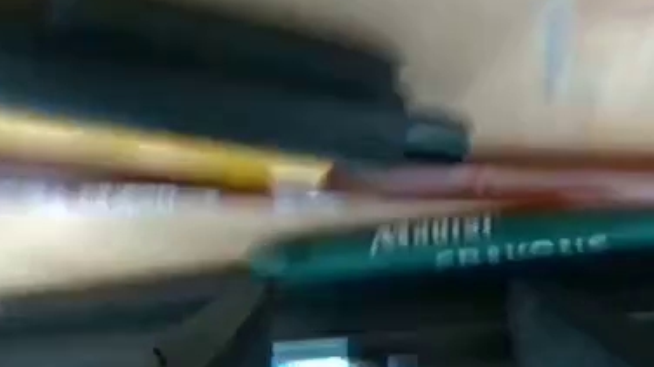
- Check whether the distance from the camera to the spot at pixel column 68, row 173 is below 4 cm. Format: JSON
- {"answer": false}
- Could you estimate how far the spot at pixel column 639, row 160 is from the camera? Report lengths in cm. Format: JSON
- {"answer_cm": 8.5}
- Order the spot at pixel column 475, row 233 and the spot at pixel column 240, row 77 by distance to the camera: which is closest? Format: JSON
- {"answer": "spot at pixel column 240, row 77"}
